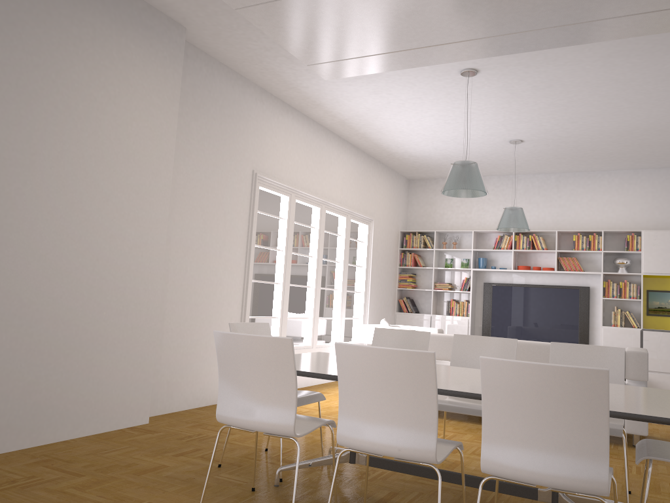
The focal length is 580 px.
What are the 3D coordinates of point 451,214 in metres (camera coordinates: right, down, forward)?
(2.10, -0.45, 10.48)

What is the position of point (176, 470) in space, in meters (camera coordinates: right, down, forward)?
(-0.99, 1.45, 3.64)

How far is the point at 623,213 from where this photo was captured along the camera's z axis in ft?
30.1

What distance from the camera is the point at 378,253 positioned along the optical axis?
965cm

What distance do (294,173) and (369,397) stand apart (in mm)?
4995

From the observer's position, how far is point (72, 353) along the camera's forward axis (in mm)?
4231

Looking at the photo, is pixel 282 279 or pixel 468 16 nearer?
pixel 468 16

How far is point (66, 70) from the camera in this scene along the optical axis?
4.17m

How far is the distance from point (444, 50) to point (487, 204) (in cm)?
557

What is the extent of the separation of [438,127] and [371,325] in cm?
281

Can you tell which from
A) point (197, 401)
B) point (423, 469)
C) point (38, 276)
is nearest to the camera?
point (423, 469)

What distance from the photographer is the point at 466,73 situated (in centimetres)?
585

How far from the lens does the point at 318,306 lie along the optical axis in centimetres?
785

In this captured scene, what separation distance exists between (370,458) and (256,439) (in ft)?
2.38

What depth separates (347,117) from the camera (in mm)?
7519

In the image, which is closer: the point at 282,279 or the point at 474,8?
the point at 474,8

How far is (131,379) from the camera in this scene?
4.73m

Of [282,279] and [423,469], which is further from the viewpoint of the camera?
[282,279]

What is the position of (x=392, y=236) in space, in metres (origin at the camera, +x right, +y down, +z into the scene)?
(1.02, -0.06, 10.22)

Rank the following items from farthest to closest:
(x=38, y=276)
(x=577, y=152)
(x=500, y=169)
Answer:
(x=500, y=169)
(x=577, y=152)
(x=38, y=276)

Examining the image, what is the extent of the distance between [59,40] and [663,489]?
5.19 meters

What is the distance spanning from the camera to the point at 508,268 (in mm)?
9803

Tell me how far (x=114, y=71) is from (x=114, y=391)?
8.26 ft
